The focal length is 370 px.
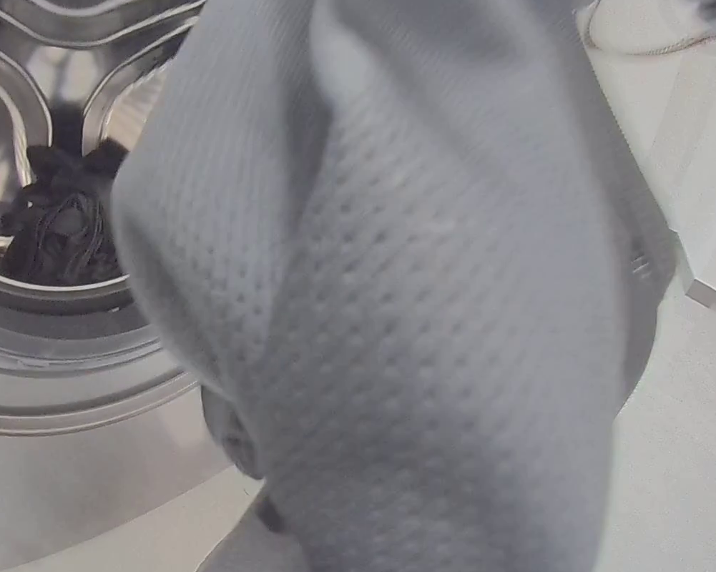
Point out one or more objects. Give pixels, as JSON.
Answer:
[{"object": "garment", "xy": [418, 223]}]

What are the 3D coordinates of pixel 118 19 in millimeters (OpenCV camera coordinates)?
(-290, -296, 312)

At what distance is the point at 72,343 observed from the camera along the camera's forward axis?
0.236 m

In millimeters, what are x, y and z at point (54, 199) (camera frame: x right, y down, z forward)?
(-301, -70, 297)

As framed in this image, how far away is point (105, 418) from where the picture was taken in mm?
284

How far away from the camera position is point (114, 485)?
1.100 ft

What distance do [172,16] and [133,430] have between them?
18.99 inches

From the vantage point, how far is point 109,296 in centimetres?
29.8

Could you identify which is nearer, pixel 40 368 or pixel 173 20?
pixel 40 368

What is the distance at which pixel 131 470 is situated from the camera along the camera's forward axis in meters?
0.341

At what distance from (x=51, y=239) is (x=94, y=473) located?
0.739 feet

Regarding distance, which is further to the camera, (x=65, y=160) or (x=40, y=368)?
(x=65, y=160)

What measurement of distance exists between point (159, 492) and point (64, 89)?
48.4 cm

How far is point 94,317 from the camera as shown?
278 mm

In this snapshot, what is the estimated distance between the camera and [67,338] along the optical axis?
0.773ft

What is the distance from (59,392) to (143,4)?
432mm

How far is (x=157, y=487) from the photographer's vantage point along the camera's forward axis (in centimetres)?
39.3

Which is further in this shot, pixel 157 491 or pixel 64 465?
pixel 157 491
